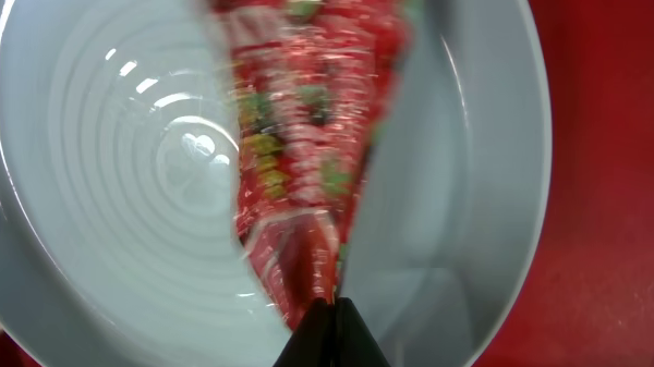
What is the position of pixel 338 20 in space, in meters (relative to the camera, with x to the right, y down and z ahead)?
(0.003, -0.039, 0.085)

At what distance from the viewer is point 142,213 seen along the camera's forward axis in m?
0.122

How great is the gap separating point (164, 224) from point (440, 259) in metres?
0.091

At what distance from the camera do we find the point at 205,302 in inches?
4.95

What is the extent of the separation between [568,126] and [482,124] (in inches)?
0.85

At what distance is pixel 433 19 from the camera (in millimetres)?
88

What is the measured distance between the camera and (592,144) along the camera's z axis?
0.292 feet

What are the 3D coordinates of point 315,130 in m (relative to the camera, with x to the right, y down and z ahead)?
(-0.003, -0.014, 0.091)

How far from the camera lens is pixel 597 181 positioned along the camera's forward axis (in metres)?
0.091

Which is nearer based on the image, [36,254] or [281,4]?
[281,4]

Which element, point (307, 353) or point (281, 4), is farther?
point (281, 4)

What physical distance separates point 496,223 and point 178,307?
112 millimetres

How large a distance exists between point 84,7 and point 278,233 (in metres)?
0.088

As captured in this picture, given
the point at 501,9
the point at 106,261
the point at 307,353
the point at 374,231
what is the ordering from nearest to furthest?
the point at 307,353
the point at 501,9
the point at 374,231
the point at 106,261

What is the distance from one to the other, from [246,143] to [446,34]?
0.193ft

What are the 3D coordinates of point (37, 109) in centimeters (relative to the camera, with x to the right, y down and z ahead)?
(-9.7, -2.5, 11.8)

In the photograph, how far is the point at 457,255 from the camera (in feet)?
0.334

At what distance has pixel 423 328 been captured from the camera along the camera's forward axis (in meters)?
0.108

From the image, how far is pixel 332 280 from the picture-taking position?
0.092m

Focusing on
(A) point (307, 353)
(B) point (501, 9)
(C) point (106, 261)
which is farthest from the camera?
(C) point (106, 261)

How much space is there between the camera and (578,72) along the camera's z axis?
8.6cm

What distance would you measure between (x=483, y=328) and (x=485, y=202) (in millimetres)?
41

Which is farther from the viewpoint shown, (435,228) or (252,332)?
(252,332)
